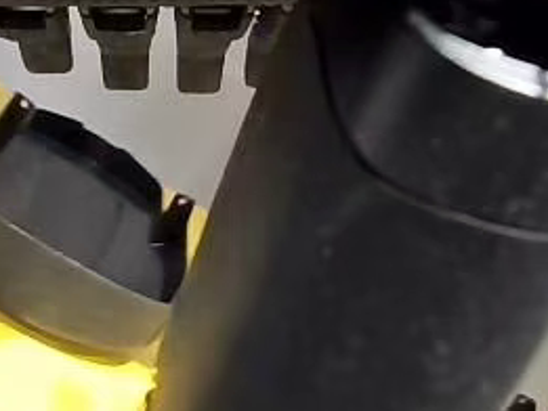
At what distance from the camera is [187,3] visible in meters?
0.082

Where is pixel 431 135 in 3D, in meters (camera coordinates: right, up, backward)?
(0.013, 0.006, -0.057)

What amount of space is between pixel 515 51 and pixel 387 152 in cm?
1.4

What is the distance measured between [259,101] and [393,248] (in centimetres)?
2.1

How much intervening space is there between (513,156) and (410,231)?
0.011 metres

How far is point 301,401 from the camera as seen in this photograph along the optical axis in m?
0.071

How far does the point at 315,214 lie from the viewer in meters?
0.064

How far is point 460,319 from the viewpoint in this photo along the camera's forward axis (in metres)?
0.064

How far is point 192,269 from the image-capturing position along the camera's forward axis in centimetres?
7.9

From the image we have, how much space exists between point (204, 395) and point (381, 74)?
0.142 ft

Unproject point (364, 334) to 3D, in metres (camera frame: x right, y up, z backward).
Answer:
(0.008, -0.012, -0.066)

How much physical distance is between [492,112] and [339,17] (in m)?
0.016

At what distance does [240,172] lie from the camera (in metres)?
0.072

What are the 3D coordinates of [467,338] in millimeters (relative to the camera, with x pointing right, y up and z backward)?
(18, -12, -65)

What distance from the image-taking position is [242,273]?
7.1 centimetres

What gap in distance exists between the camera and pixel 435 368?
67 mm

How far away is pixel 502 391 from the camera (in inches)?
2.80
